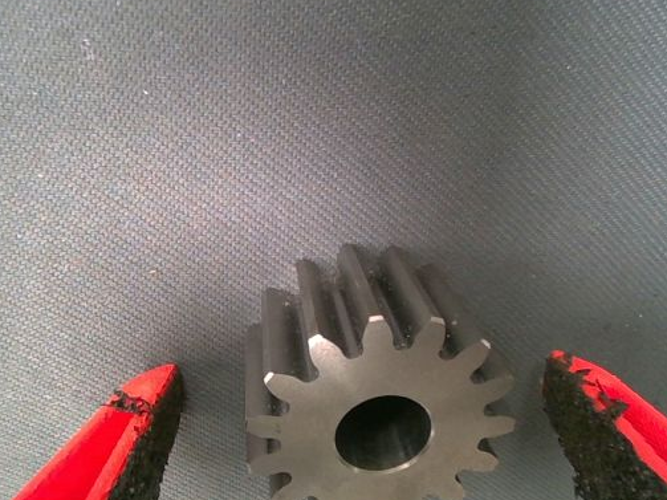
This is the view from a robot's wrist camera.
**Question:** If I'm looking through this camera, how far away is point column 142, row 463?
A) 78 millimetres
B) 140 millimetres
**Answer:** A

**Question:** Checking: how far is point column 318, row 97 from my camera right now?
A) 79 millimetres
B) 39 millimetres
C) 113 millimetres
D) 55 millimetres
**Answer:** A

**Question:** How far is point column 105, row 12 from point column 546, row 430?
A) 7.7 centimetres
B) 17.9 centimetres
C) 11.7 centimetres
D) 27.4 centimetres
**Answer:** C

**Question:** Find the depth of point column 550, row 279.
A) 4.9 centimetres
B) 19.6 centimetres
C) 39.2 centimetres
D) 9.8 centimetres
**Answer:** D

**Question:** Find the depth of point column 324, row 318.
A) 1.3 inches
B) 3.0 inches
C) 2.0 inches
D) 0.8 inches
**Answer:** B

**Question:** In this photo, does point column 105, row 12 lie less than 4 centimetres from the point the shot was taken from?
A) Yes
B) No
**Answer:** B

